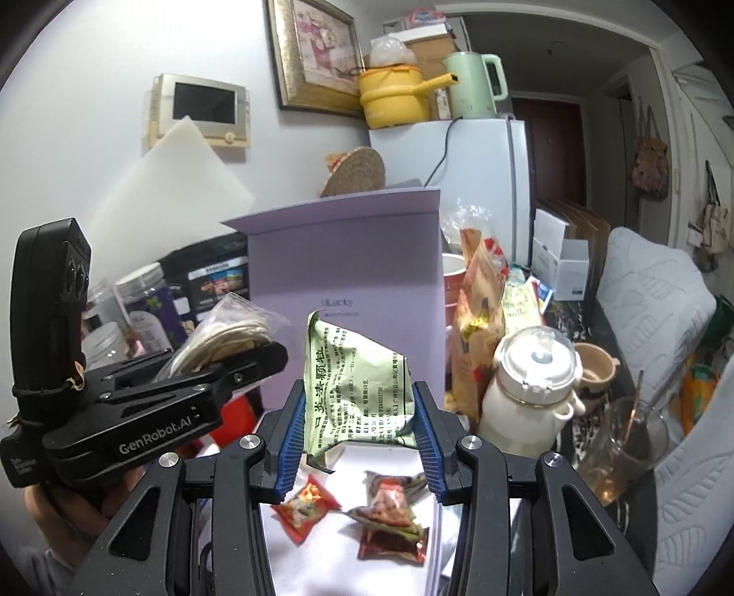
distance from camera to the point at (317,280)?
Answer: 30.2 cm
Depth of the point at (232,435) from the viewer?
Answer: 28.5 cm
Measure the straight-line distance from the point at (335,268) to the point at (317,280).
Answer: 2.4 cm
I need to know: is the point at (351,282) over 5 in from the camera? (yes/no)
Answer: yes
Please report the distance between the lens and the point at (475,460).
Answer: 6.8 cm
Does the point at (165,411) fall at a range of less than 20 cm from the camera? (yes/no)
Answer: yes
